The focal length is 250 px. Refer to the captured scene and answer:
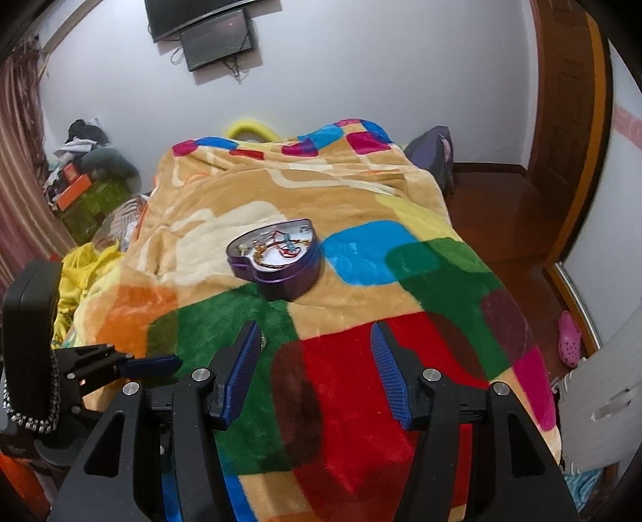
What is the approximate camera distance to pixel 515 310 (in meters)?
0.181

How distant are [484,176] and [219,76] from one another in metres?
1.921

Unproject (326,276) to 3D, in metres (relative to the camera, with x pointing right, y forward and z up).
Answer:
(0.013, 0.244, -0.011)

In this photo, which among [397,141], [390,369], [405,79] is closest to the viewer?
[390,369]

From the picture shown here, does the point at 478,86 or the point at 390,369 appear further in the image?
the point at 478,86

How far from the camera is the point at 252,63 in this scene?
100.4 centimetres

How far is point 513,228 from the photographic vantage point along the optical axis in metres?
1.046

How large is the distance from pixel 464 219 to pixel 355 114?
859 millimetres

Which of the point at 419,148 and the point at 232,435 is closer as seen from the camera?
the point at 232,435

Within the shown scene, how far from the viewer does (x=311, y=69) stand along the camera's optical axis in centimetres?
105.3

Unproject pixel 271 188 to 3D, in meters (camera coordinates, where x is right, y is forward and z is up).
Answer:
(-0.066, 0.382, 0.125)

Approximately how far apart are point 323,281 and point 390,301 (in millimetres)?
68

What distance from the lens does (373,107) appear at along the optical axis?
1.211 m

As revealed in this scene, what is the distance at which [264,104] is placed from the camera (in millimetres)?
1197

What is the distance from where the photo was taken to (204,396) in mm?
68

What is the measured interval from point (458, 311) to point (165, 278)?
33.3 cm

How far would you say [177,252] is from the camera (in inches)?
12.73
